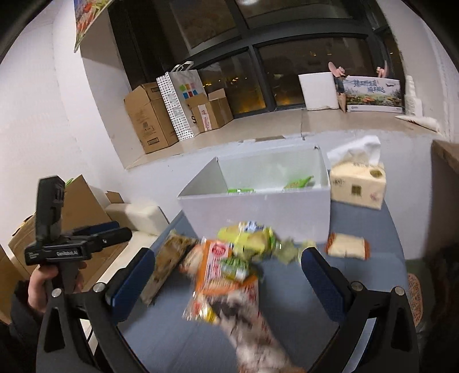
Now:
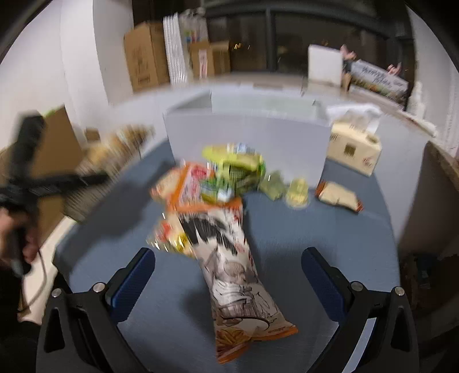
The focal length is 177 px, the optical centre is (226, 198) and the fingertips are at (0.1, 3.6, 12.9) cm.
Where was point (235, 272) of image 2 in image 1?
[250, 339]
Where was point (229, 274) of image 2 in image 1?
[246, 341]
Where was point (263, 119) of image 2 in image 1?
[267, 196]
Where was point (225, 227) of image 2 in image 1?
[242, 306]
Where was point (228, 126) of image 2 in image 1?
[236, 207]
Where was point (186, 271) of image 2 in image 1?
[215, 337]
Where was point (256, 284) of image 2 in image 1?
[267, 346]
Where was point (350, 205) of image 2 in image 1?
[358, 255]
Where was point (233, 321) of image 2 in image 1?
out of view
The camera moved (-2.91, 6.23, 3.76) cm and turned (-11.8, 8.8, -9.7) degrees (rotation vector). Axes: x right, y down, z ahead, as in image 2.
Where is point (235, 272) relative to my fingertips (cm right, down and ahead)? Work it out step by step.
Same point in image 1: (250, 339)
Lens distortion: large, but it has little effect on this depth
Corrected for the turn = (250, 339) rotated by (11.8, -8.8, 9.7) degrees = (203, 287)
Parallax in x = 203 − 235 = -32 px
Pixels from centre = 203 − 226 = -23 px
Depth = (focal length × move right − pixels from centre × move ahead) / parallax = (177 × (-2.91) − (-23) × 3.76) / (-32) = (-515.07 − (-86.48)) / (-32) = -428.59 / (-32) = 13.4 cm
Right of the camera ≈ 0.7 cm
Down from the camera ≈ 6.0 cm
From the fingertips = (right, down, depth) − fingertips = (0.7, 6.0, 13.4) − (0.1, 3.6, 12.9) = (0.6, 2.4, 0.5) cm
Between the fingers? no
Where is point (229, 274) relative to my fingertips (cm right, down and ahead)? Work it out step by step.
Same point in image 1: (246, 341)
Lens distortion: large, but it has little effect on this depth
Corrected for the turn = (246, 341) rotated by (11.8, -8.8, 9.7) degrees = (199, 288)
Parallax in x = 199 − 229 = -30 px
Pixels from centre = 199 − 226 = -27 px
Depth = (focal length × move right − pixels from centre × move ahead) / parallax = (177 × (-2.91) − (-27) × 3.76) / (-30) = (-515.07 − (-101.52)) / (-30) = -413.55 / (-30) = 13.8 cm
Right of the camera ≈ 0.3 cm
Down from the camera ≈ 6.3 cm
From the fingertips = (right, down, depth) − fingertips = (0.3, 6.3, 13.8) − (0.1, 3.6, 12.9) = (0.2, 2.7, 0.9) cm
Between the fingers? no
